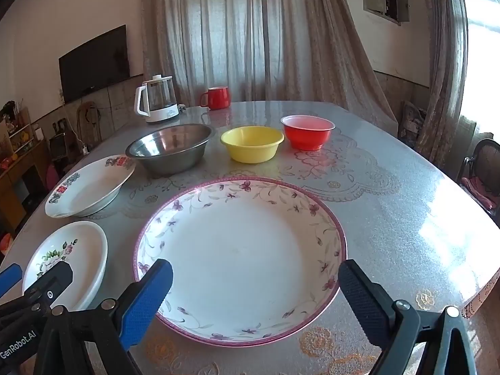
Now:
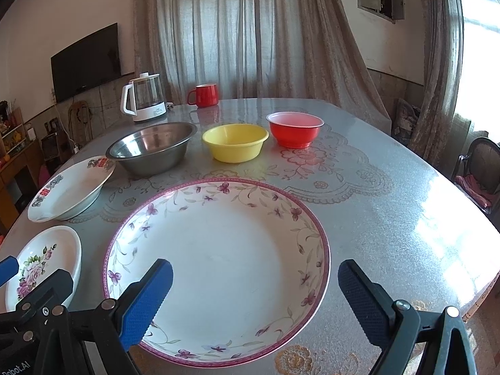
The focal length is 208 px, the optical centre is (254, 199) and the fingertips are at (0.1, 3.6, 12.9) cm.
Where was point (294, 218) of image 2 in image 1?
[312, 214]
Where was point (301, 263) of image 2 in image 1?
[320, 254]
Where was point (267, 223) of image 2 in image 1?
[287, 219]
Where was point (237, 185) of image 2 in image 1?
[258, 183]
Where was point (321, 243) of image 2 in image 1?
[338, 235]
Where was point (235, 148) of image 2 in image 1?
[253, 150]
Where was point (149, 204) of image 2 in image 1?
[174, 201]
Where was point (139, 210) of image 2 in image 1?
[165, 206]
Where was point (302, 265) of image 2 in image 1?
[321, 255]
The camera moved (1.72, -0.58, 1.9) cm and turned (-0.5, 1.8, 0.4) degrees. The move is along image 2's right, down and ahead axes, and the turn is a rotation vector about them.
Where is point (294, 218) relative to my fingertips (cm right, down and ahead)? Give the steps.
Match in image 1: (312, 214)
Lens distortion: too large to triangulate
Estimated depth ≈ 21.3 cm
Right of the camera = (x - centre x) · depth / focal length = (294 - 254) · 21.3 / 208 = 4.1 cm
Down from the camera = (y - centre y) · depth / focal length = (218 - 199) · 21.3 / 208 = 1.9 cm
Offset = (right, down, depth) - fingertips = (4.1, 1.9, 21.3) - (0.1, 3.6, 12.9) = (4.0, -1.7, 8.4) cm
If I closed now, would that point be between the fingertips? no
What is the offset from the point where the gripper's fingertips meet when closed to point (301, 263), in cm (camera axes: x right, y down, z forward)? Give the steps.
Match in image 1: (320, 254)
Lens distortion: too large to triangulate
Estimated depth ≈ 17.6 cm
Right of the camera ≈ 4.2 cm
Down from the camera ≈ 5.7 cm
Offset = (right, down, depth) - fingertips = (4.2, 5.7, 17.6) - (0.1, 3.6, 12.9) = (4.1, 2.1, 4.7) cm
If I closed now, would that point be between the fingertips? no
